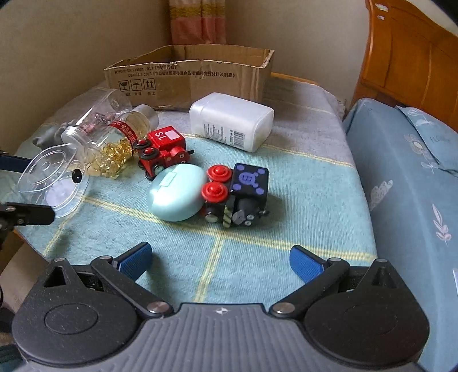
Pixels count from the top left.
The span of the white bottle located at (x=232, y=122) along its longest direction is 0.098 m.
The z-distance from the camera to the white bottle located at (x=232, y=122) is 0.217 m.
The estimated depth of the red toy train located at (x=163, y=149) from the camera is 0.199 m.
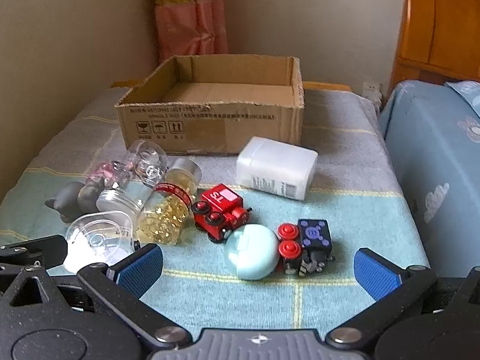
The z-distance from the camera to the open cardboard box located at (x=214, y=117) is 0.372 m.
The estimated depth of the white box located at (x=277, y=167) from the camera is 0.334 m.
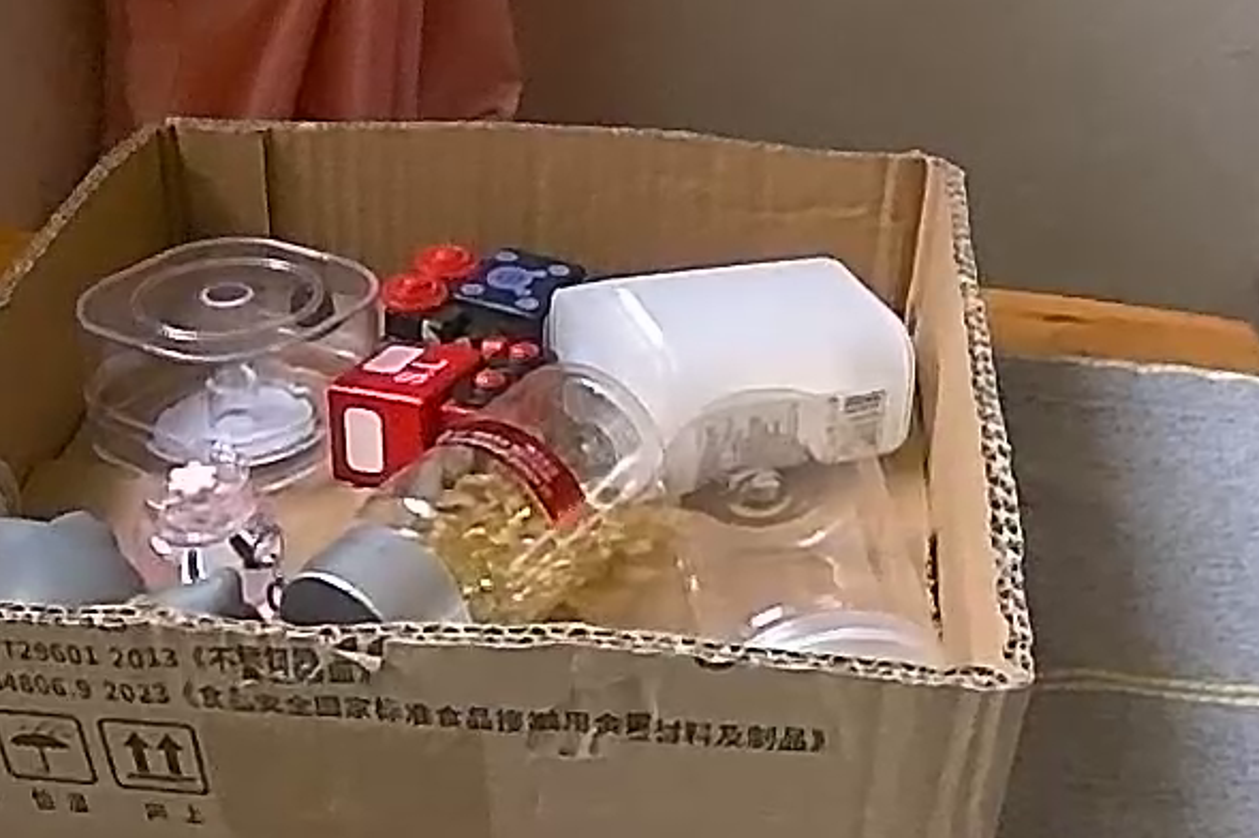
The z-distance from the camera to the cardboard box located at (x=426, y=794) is 0.302 m.
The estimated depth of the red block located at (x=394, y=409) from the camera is 0.396 m.
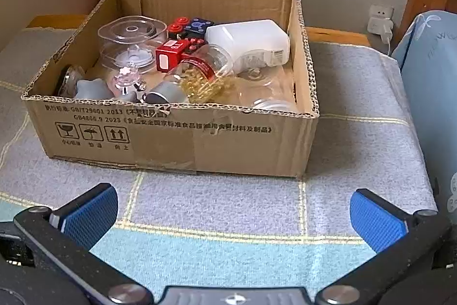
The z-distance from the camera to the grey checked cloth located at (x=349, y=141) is 0.371 m.
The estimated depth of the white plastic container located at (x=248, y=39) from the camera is 0.404 m.
